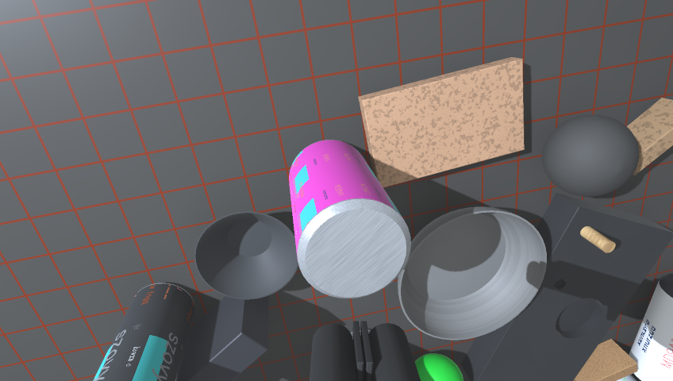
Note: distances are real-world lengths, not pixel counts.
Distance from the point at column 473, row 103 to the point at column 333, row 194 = 15 cm
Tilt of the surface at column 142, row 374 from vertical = 0°
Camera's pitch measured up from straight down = 25°
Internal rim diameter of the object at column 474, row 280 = 13 cm
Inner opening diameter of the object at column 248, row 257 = 8 cm
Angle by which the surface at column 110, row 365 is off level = 90°
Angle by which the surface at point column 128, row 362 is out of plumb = 0°
